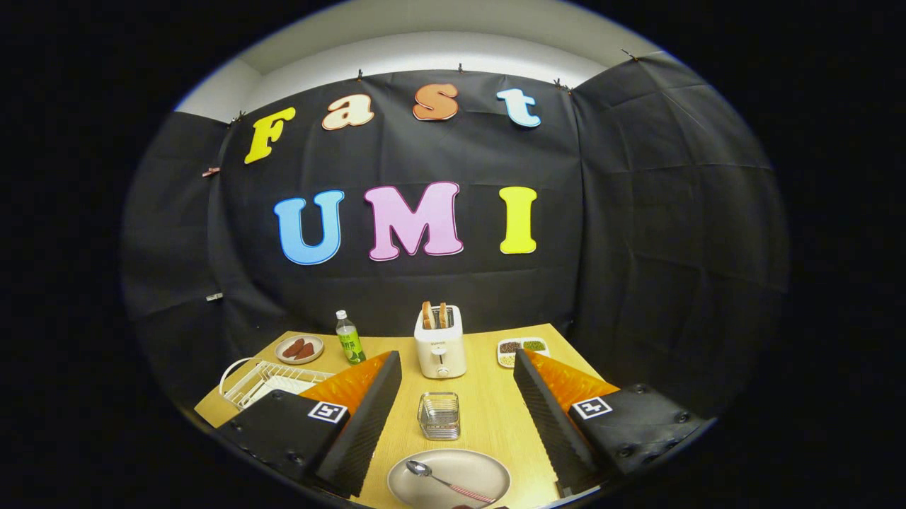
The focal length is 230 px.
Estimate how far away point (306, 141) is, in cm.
67.4
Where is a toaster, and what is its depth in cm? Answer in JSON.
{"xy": [439, 342], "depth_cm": 52.4}
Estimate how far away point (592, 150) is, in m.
0.829
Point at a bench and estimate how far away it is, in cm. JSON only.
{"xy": [495, 417], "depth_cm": 40.1}
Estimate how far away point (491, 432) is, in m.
0.355
